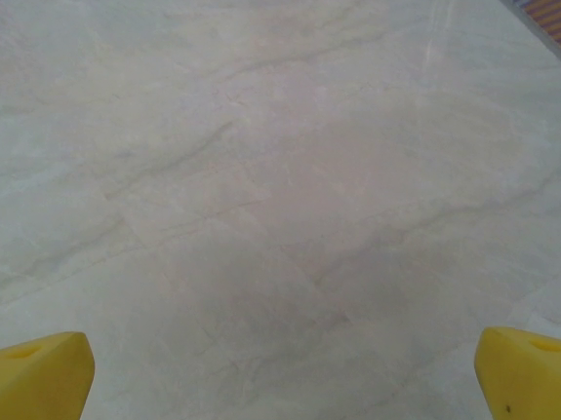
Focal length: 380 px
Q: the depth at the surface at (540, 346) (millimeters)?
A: Roughly 79 millimeters from the viewpoint.
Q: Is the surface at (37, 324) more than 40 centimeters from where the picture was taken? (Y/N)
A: N
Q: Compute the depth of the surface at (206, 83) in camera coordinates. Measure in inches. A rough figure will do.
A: It's about 11 inches away.
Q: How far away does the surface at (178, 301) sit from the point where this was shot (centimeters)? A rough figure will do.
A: I'd say 19 centimeters.
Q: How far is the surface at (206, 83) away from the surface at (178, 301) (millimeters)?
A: Around 170 millimeters.
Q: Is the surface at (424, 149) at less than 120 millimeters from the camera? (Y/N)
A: N
